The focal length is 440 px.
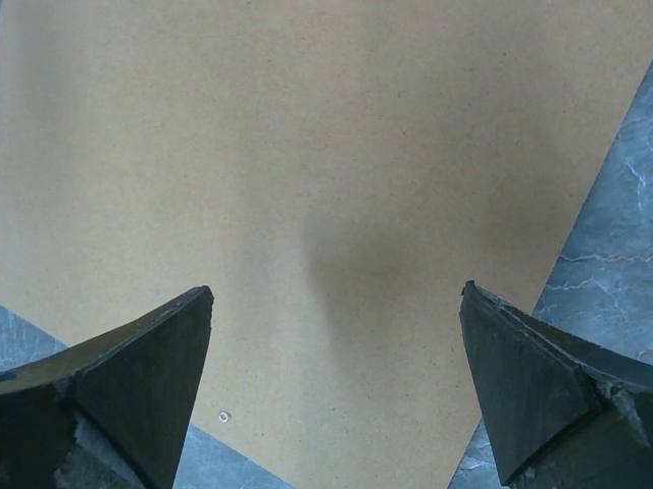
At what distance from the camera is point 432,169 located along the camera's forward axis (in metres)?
0.175

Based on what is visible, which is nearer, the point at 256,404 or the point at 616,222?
the point at 616,222

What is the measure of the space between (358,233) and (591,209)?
0.089 metres

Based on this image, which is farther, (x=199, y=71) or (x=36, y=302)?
(x=36, y=302)

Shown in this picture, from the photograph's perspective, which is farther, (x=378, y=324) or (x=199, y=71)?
(x=199, y=71)

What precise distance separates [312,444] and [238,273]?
8.5 centimetres

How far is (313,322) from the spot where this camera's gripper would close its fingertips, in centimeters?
5.0

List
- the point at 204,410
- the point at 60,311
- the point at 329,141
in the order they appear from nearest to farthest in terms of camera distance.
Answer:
the point at 329,141, the point at 204,410, the point at 60,311

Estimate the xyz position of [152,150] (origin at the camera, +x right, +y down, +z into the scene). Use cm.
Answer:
(-8.5, -4.6, 21.9)

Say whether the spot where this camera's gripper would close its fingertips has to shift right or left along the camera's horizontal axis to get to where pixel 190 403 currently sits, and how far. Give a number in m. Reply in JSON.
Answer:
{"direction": "left", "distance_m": 0.042}

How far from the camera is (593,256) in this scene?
0.521ft

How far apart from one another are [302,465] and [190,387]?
3.92 inches

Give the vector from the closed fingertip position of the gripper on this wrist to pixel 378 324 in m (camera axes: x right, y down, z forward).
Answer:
(0.019, 0.017, 0.037)

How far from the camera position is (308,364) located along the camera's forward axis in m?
0.198

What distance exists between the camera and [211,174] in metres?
0.208

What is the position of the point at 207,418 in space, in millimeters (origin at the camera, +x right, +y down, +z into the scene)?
(-58, 85, 217)

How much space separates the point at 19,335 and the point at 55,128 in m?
0.120

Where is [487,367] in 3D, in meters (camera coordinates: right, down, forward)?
(0.045, 0.034, 0.121)

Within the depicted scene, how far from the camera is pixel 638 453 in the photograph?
60 mm

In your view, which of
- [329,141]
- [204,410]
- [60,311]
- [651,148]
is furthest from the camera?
[60,311]

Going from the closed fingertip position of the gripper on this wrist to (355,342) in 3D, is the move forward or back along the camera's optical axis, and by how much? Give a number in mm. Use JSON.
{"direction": "forward", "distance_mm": 40}

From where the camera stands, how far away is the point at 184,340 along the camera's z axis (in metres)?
0.122

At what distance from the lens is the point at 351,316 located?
190 mm

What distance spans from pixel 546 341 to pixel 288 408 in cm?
13.8

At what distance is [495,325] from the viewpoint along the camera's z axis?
11.4 cm

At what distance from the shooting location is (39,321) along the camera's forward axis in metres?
0.250

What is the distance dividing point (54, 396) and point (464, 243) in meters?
0.144
